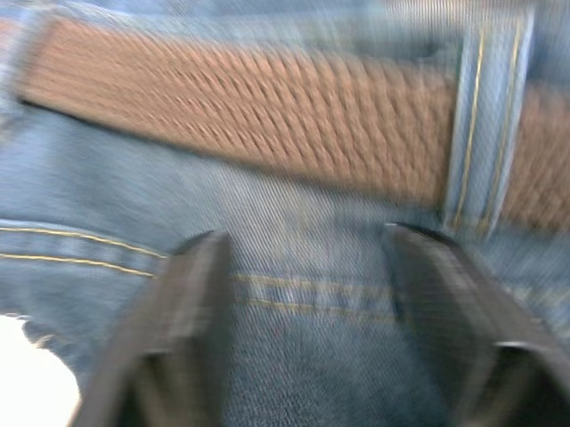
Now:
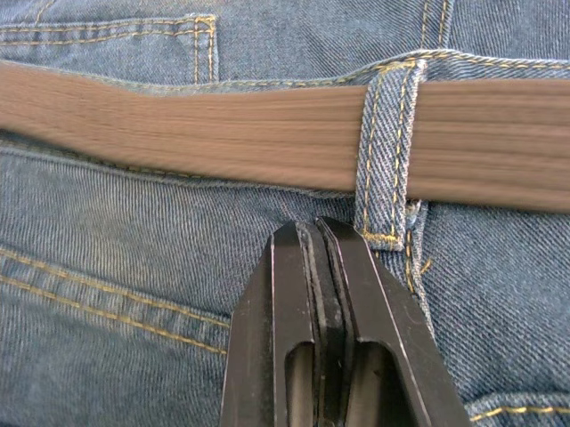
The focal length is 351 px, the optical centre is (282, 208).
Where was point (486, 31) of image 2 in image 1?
out of view
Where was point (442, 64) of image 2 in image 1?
out of view
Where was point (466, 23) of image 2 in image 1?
out of view
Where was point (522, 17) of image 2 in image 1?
out of view
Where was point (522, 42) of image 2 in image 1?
out of view
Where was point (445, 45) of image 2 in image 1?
out of view
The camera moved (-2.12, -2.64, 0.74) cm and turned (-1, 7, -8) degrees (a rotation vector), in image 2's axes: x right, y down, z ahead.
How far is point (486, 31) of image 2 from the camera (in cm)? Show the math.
Match in image 1: out of view, so can't triangulate
Depth ≈ 10.9 cm
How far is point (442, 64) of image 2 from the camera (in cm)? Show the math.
Match in image 1: out of view, so can't triangulate
Depth ≈ 10.0 cm
